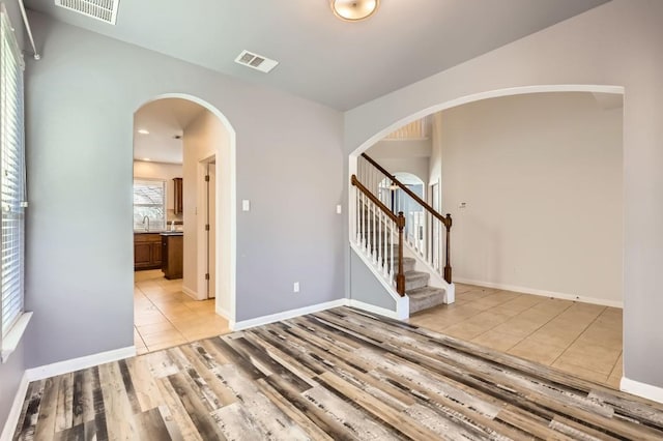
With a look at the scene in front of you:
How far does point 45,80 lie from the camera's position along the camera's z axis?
2357 millimetres

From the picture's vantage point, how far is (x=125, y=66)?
2.70 meters

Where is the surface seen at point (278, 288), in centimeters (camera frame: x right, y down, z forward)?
(-66, 84, 371)

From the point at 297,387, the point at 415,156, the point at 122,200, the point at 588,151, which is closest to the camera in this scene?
the point at 297,387

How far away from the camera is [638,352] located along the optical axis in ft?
7.06

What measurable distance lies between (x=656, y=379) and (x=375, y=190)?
13.6ft

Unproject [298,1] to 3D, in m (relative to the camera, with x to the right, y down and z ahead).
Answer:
(-0.25, -1.68, 2.31)

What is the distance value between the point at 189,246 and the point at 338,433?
4.14 metres

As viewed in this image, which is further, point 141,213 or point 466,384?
point 141,213

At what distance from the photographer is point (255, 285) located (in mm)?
3518

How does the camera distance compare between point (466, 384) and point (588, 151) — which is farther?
point (588, 151)

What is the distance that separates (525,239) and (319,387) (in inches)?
179

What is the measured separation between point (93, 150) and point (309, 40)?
6.95 feet

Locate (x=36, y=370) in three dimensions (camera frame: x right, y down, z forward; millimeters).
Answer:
(-2272, 1154, 2316)

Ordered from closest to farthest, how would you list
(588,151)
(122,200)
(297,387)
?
(297,387) < (122,200) < (588,151)

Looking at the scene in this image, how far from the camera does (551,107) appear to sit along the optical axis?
4.80m

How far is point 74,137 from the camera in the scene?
2.47 metres

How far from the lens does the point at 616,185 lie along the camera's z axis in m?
4.31

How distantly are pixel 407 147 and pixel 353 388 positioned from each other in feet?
21.1

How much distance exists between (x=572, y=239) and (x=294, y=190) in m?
4.34

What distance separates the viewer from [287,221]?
3.81 m

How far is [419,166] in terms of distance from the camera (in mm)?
8023

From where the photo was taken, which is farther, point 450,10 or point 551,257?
point 551,257
